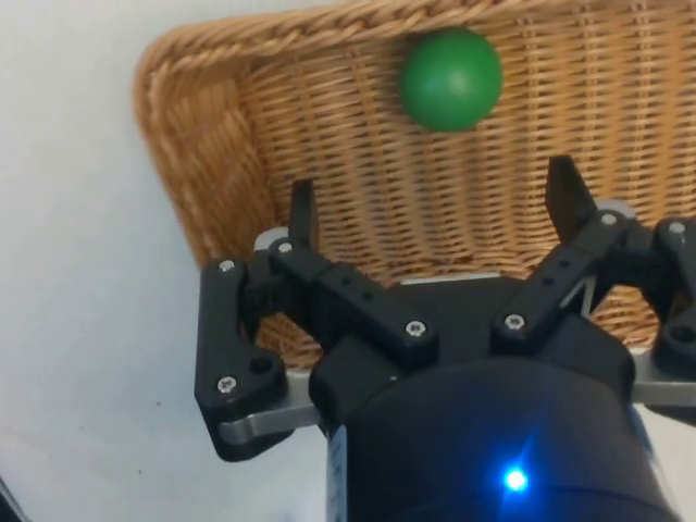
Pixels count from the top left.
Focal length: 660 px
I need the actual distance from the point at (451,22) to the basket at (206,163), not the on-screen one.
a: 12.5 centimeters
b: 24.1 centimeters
a
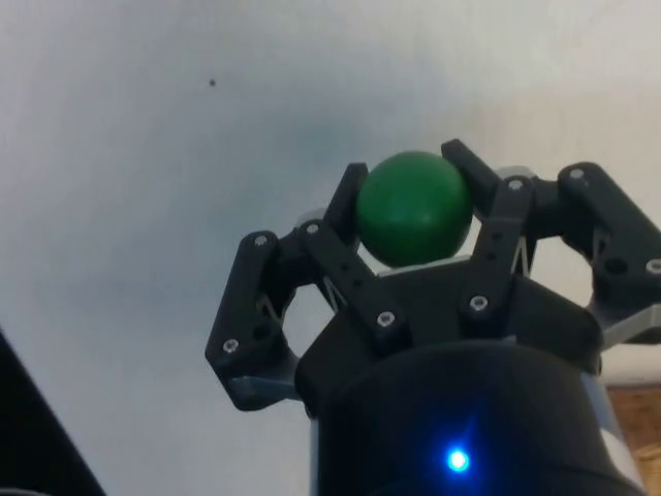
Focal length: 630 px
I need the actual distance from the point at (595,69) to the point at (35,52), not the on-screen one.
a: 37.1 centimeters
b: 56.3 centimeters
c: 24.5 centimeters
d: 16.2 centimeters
c
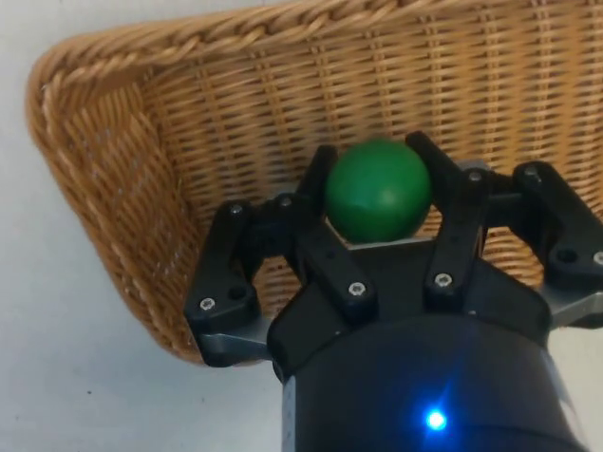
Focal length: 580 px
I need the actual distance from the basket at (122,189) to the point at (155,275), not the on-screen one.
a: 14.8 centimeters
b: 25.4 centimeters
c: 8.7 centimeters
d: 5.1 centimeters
d
